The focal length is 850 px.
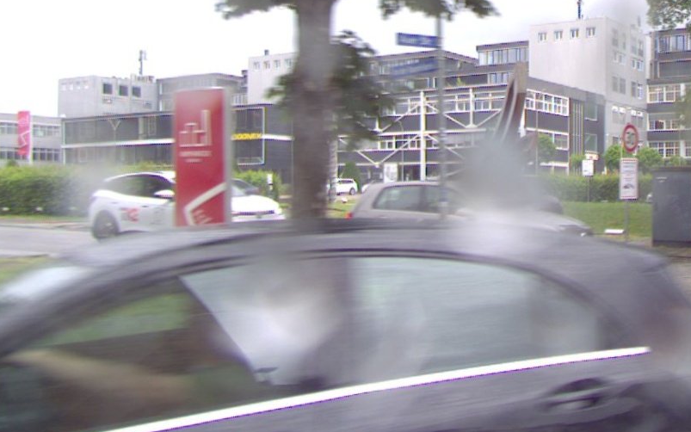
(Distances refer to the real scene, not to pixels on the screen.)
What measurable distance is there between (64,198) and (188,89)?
89.8ft

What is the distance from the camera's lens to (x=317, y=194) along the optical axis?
676cm

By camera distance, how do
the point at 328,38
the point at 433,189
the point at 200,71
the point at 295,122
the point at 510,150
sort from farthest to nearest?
the point at 510,150
the point at 200,71
the point at 433,189
the point at 328,38
the point at 295,122

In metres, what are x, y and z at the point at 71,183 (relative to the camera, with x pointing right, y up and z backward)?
(-11.16, 1.36, -37.60)

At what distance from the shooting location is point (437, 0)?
26.8 ft

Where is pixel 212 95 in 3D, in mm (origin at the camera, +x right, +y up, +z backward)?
(-1794, 1619, -12156)

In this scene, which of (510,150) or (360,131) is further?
(510,150)

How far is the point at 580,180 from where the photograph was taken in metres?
46.7

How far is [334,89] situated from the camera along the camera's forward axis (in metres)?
7.22

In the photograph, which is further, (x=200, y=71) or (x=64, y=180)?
(x=64, y=180)

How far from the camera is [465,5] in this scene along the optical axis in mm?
7833

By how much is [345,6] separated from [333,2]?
12cm

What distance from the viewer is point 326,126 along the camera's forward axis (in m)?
7.29

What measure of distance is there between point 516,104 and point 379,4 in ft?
67.4

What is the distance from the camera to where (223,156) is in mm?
12109

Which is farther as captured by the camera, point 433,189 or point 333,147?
point 433,189

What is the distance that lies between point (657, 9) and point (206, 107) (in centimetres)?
1683

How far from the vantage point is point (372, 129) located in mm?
7494

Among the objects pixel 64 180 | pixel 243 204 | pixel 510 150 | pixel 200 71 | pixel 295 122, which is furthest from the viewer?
pixel 64 180

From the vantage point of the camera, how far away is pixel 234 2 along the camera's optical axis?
8.10m

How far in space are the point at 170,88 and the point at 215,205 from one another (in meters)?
1.79

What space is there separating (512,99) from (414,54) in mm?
17882

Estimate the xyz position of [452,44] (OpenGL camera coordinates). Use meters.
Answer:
(1.37, 2.11, -10.72)
